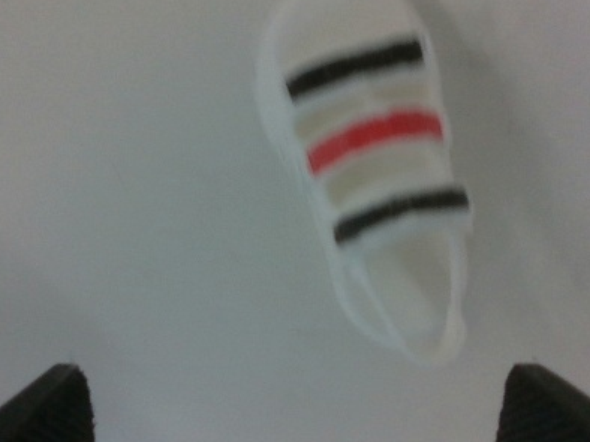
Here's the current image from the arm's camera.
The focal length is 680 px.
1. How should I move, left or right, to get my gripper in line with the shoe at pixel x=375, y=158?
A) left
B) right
B)
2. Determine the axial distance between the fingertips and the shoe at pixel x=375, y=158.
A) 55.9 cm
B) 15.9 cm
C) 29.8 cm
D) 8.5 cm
D)
